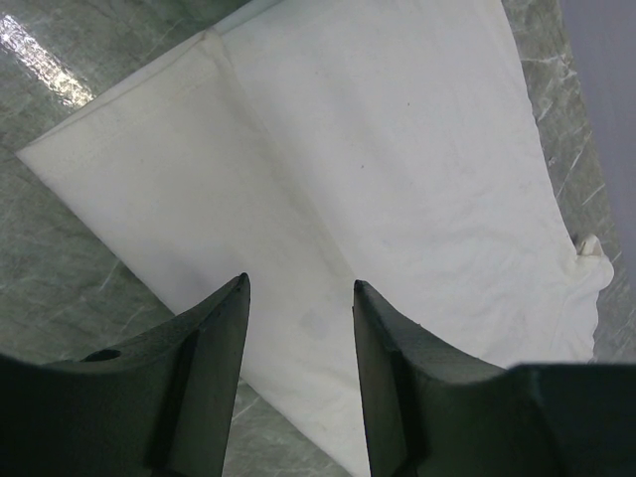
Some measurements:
What's the 3D distance point (603,142) to point (510,184), in centimeters?

19.0 centimetres

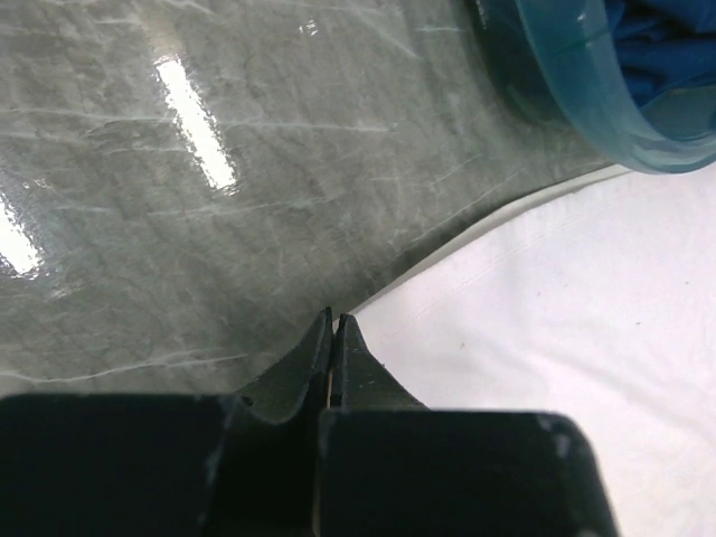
What's the 3D distance point (531,267) to point (695,439), in centimeters?

31.7 centimetres

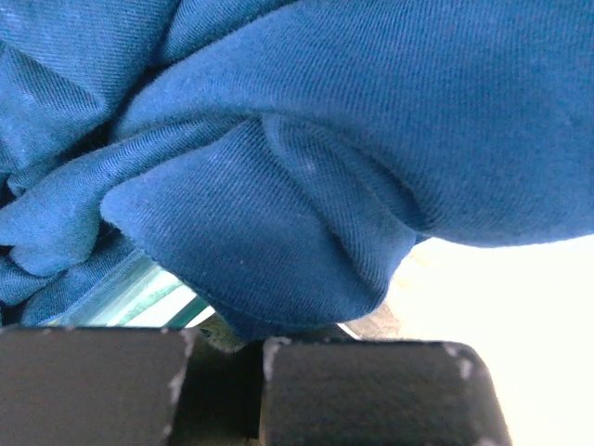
What's the 3D distance point (508,26) to point (251,320), in centimeters?

6.1 centimetres

